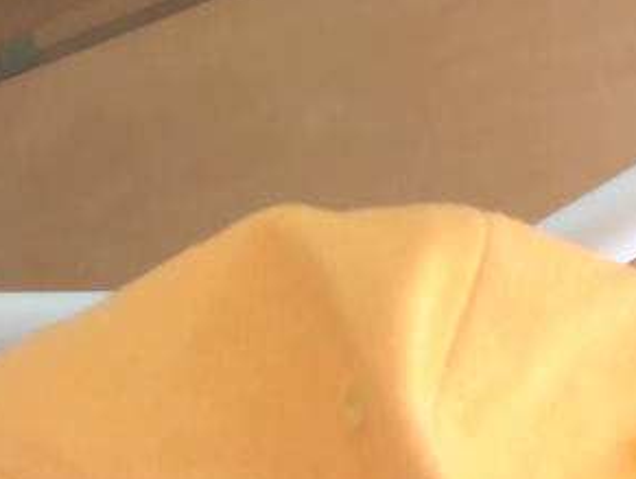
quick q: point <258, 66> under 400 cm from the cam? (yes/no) Yes
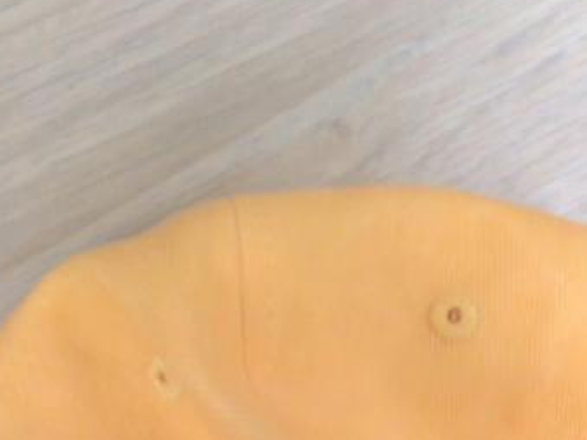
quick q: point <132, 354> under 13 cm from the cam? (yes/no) No
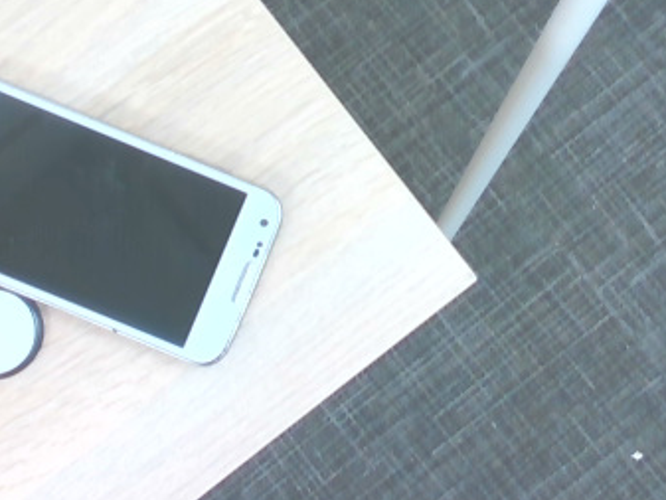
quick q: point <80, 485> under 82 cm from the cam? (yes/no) Yes
